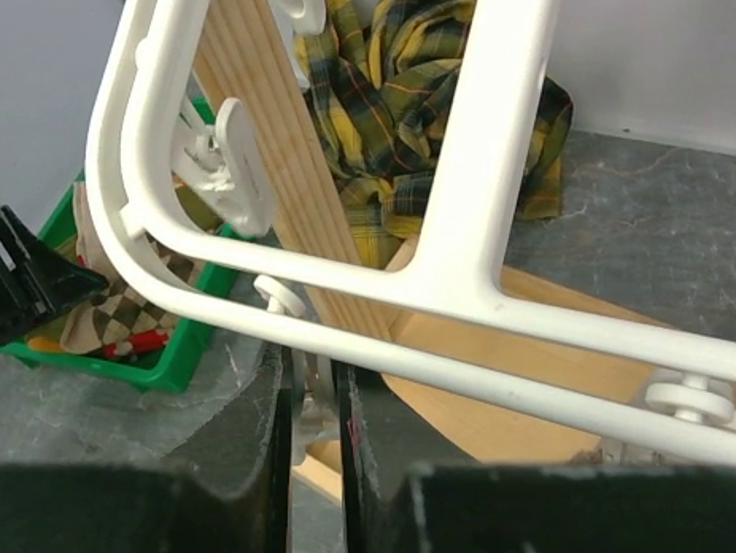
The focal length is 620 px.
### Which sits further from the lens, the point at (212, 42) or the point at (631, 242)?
The point at (631, 242)

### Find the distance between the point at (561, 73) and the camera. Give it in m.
0.662 meters

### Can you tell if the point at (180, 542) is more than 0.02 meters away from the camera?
Yes

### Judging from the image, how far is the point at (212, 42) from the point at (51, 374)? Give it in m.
0.506 meters

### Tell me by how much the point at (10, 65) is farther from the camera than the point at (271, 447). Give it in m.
0.673 meters

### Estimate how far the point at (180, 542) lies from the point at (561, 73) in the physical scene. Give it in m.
0.696 meters

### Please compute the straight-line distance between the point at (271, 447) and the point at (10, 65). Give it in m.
0.857 meters

